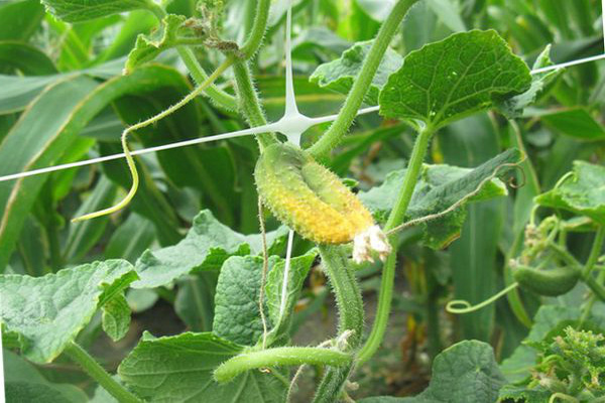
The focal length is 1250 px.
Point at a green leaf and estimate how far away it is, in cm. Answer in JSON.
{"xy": [442, 195], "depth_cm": 82.1}
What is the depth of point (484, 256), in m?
1.212
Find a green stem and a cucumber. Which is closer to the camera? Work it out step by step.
Green stem: pixel (393, 238), depth ≈ 78.0 cm
Cucumber: pixel (309, 196), depth ≈ 64.6 cm
Depths: 64.6 < 78.0
Closer: cucumber
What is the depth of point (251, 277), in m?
0.775
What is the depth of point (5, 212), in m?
0.974
